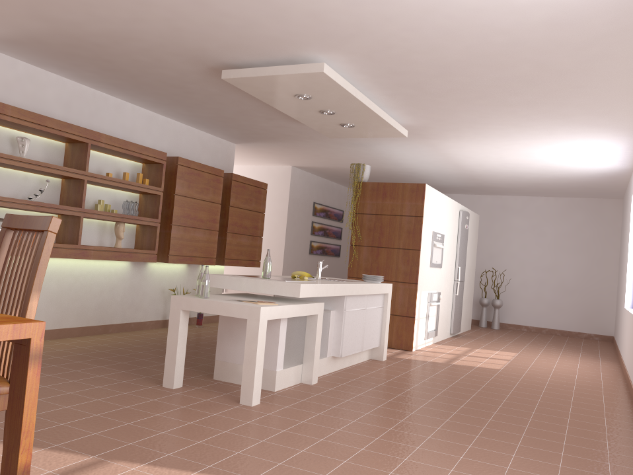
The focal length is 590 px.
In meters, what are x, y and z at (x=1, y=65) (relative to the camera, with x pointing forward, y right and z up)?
(4.94, -2.68, 1.46)

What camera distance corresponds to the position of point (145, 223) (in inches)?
241

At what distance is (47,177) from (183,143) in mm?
2100

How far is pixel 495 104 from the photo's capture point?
205 inches

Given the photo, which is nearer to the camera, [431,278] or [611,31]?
[611,31]

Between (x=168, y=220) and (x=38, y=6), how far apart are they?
3.02 metres

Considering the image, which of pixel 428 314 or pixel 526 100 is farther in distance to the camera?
pixel 428 314

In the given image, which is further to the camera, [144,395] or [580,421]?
[580,421]

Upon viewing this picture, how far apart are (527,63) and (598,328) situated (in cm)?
761

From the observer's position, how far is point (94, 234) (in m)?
5.90

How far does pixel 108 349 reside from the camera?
210 inches

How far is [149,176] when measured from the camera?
6.40 meters

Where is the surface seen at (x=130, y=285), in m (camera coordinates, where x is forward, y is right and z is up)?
(6.51, -2.07, -0.54)

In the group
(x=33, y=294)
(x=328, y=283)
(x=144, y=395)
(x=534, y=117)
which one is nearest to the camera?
(x=33, y=294)

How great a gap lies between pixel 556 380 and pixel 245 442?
12.7ft

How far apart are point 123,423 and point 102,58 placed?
309 centimetres

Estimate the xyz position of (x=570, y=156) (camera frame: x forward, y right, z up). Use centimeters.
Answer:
(714, 308, 99)

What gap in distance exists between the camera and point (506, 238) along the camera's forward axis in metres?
11.1

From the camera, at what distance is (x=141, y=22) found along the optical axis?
13.1 ft

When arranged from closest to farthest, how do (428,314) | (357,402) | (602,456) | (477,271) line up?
(602,456) → (357,402) → (428,314) → (477,271)

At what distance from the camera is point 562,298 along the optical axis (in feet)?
34.8

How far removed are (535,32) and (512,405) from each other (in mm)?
2703

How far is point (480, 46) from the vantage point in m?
3.92
